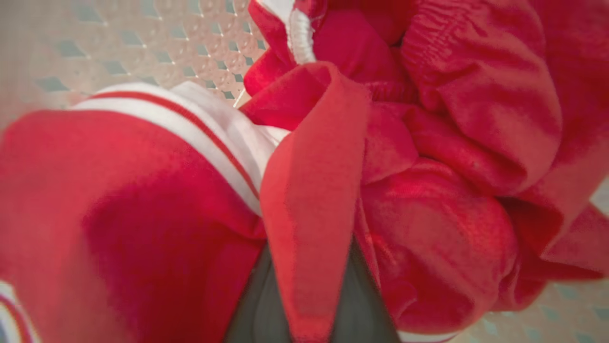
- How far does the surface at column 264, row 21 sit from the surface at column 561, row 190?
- about 146 millimeters
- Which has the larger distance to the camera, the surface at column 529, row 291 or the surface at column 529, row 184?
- the surface at column 529, row 291
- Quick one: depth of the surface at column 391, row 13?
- about 105 millimeters
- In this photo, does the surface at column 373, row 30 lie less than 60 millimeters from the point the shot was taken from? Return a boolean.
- false
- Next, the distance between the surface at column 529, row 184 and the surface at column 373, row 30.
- about 93 millimeters
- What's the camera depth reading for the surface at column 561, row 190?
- about 87 millimeters
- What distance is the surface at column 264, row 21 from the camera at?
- about 111 millimeters
